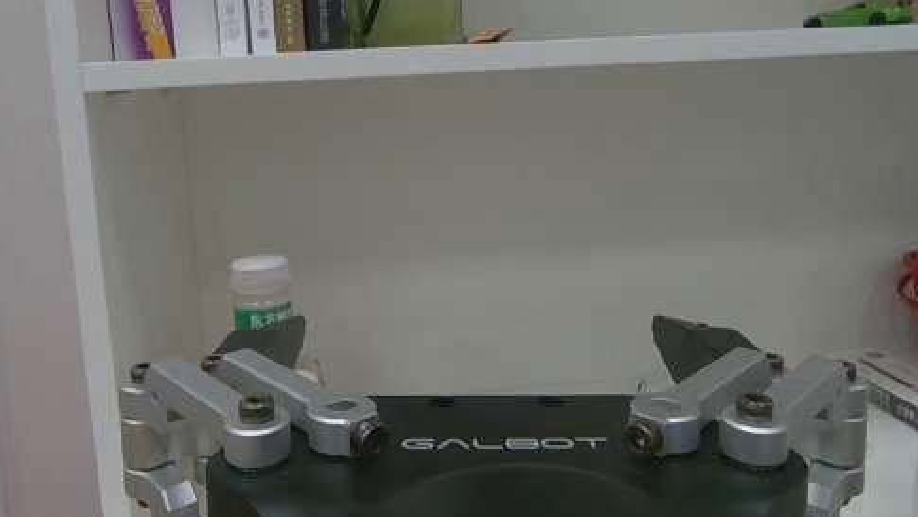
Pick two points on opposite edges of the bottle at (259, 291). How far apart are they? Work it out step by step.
Real span ~ 4.0 cm
Endpoints: (233, 294), (291, 288)
Span in the image = sqrt((291 - 233)**2 + (294 - 288)**2) = 58 px
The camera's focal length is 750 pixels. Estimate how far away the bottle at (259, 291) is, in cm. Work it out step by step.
Distance = focal length * real span / span in the image = 750 * 4.0 / 58 = 51.7 cm
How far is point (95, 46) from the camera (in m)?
0.496
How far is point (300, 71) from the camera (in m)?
0.502
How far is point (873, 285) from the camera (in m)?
0.803
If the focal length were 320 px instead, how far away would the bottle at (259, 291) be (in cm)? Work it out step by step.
Distance = focal length * real span / span in the image = 320 * 4.0 / 58 = 22.1 cm
